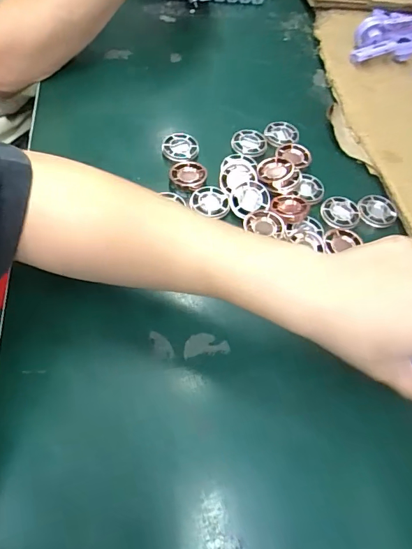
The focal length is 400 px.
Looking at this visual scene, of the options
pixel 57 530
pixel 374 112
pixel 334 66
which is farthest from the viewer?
pixel 334 66

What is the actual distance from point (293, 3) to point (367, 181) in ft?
1.252

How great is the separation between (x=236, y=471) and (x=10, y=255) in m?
0.220

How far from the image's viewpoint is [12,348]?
308 mm

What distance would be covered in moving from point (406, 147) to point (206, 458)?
0.394 m

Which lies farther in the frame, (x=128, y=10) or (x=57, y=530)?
(x=128, y=10)

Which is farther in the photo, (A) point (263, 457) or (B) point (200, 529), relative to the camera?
(A) point (263, 457)

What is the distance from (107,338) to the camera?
324 millimetres

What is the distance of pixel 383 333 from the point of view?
244 mm

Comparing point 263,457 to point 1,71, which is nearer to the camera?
point 263,457

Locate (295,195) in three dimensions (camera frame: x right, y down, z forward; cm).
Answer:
(9.3, -8.1, 41.5)

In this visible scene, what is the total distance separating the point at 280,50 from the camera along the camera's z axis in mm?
574

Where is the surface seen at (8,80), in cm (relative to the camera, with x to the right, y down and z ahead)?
(-23.0, -22.5, 46.7)

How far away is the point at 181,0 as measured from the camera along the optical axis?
2.024ft

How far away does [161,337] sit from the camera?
329 millimetres

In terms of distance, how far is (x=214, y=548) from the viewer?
260 mm

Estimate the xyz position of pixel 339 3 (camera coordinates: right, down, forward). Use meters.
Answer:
(0.206, -0.419, 0.622)

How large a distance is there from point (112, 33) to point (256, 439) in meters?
0.543

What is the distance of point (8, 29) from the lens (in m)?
0.438

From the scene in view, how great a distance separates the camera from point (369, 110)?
500mm

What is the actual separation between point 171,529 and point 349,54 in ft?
1.947

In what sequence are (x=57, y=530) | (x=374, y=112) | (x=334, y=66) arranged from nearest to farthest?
(x=57, y=530) → (x=374, y=112) → (x=334, y=66)

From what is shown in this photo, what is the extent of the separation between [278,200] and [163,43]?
0.321m
